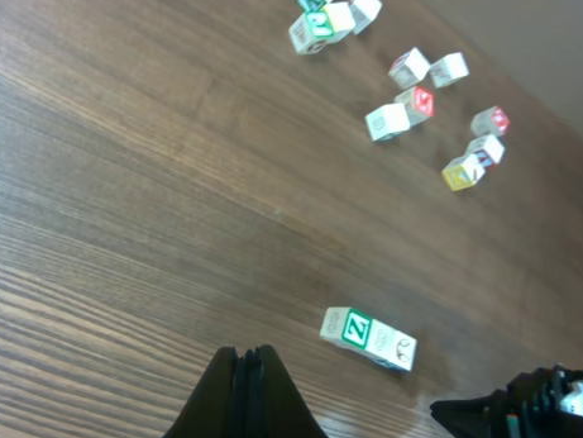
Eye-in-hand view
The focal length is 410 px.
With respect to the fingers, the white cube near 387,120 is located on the right.
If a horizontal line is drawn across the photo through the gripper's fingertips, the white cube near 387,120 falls above it.
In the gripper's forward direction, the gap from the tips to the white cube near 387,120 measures 36.3 centimetres.
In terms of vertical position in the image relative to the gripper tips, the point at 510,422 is further down.
